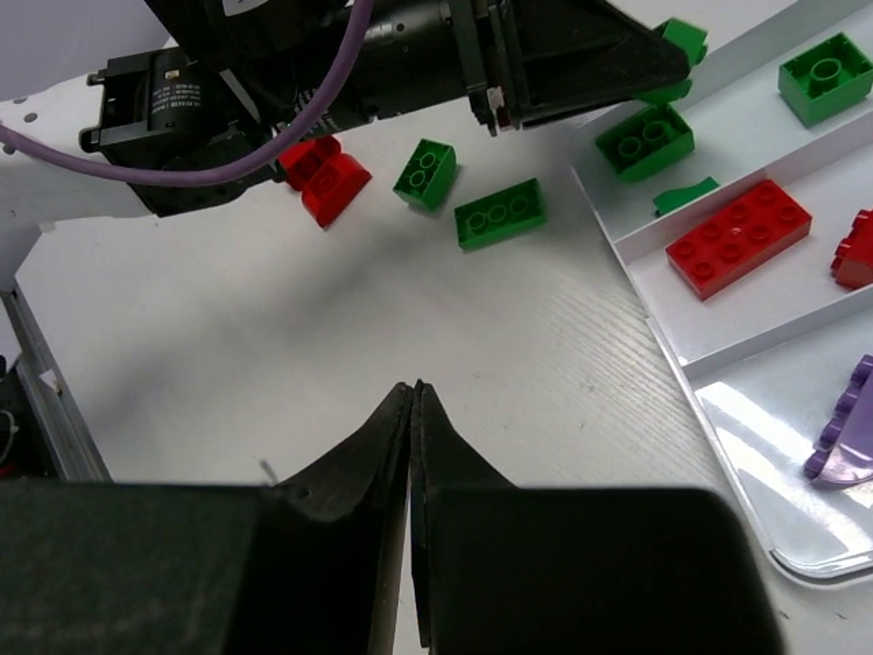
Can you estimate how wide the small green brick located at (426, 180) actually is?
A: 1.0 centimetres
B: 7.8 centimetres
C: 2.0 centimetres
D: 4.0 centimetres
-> D: 4.0 centimetres
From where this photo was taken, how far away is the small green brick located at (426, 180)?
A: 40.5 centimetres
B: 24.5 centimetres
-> A: 40.5 centimetres
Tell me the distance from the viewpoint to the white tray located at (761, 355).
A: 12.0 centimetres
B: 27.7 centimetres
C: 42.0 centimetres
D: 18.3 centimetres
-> B: 27.7 centimetres
